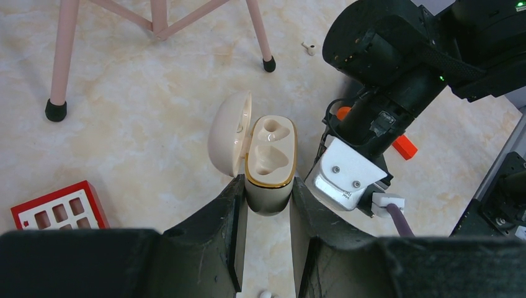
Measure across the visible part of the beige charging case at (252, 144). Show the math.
Actual size ≈ 4.8 cm
Endpoints: (220, 106), (291, 188)
Apparent size = √((291 − 220)² + (188 − 106)²) = 108 px
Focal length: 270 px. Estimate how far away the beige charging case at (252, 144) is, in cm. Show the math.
Depth = focal length × actual size / apparent size = 270 × 4.8 / 108 = 12.0 cm
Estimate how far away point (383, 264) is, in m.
0.032
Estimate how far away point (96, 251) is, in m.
0.032
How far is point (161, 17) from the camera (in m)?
0.346
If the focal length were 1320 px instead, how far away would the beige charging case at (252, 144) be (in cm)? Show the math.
Depth = focal length × actual size / apparent size = 1320 × 4.8 / 108 = 58.7 cm
